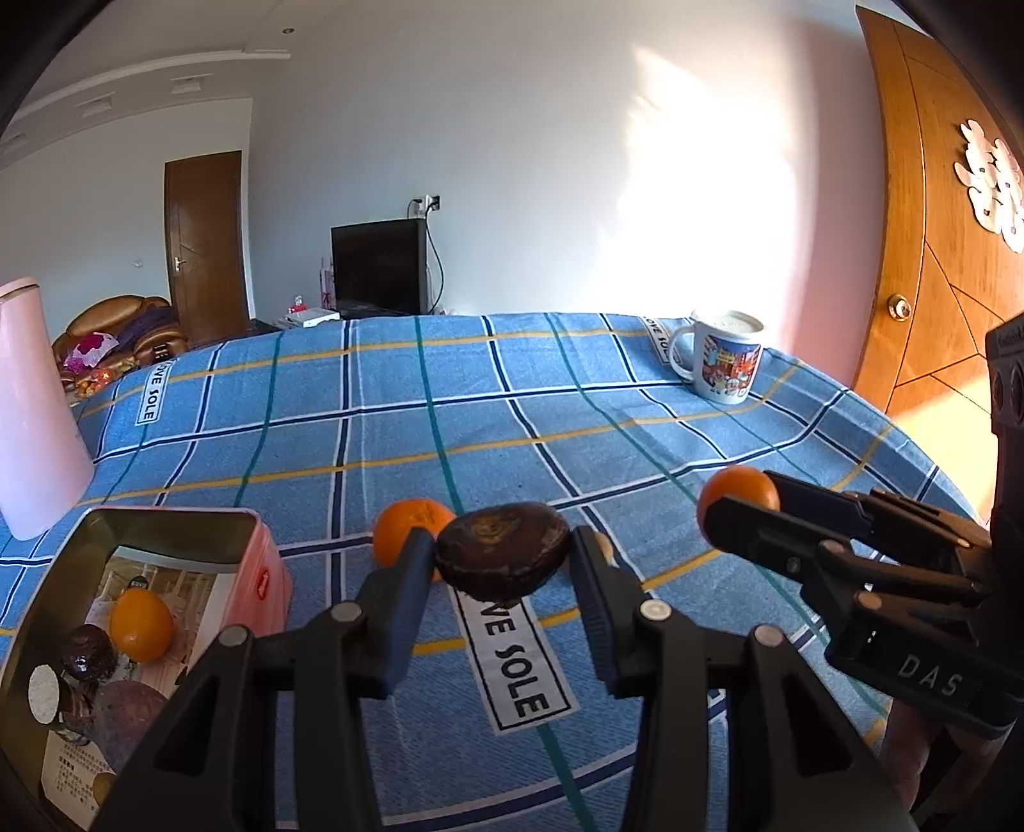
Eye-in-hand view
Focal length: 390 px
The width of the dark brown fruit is 4.0 cm.
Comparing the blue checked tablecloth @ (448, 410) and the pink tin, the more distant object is the blue checked tablecloth.
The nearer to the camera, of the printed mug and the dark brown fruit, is the dark brown fruit.
